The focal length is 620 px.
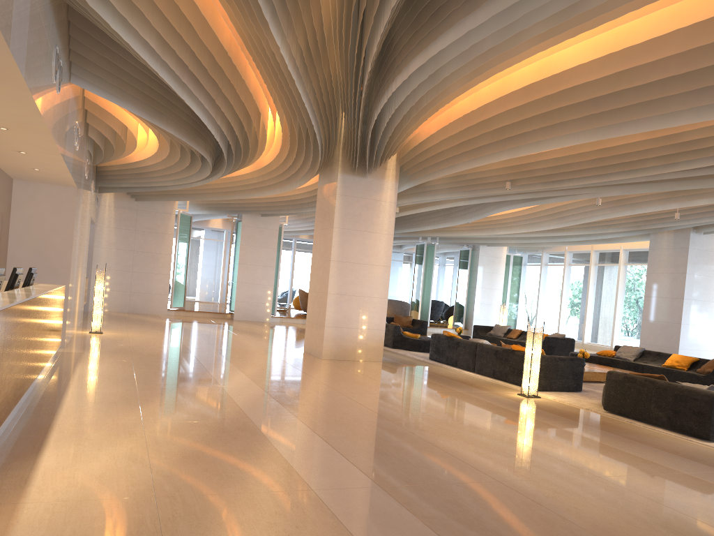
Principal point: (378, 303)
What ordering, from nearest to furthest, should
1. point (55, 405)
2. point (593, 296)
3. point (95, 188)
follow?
point (55, 405) → point (95, 188) → point (593, 296)

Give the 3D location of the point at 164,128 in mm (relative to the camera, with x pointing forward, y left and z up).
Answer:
(9241, 3201, 2623)

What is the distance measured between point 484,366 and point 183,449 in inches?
286

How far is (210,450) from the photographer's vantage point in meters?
4.91

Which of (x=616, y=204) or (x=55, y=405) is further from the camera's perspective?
(x=616, y=204)

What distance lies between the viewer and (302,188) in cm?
1668

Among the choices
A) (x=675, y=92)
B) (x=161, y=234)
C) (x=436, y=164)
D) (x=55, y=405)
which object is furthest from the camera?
(x=161, y=234)

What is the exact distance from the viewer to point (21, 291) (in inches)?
247

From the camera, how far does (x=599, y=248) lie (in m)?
21.5

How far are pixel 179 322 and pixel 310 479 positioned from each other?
13912mm

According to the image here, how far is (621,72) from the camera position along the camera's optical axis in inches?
260

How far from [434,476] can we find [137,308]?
16.9 metres

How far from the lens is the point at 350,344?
39.0 ft

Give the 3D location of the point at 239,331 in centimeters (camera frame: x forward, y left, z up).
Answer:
(1614, 363, -73)

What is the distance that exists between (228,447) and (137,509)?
1.47 meters

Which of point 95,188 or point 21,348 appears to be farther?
point 95,188

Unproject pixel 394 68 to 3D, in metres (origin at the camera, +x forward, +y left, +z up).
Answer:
(6.39, -0.16, 2.42)

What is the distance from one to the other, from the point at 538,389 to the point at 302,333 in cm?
882

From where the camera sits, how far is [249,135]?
413 inches

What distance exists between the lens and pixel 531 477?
4956 mm

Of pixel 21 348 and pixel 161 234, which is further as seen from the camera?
pixel 161 234

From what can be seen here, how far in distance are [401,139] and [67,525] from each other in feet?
26.1

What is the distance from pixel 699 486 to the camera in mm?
5138
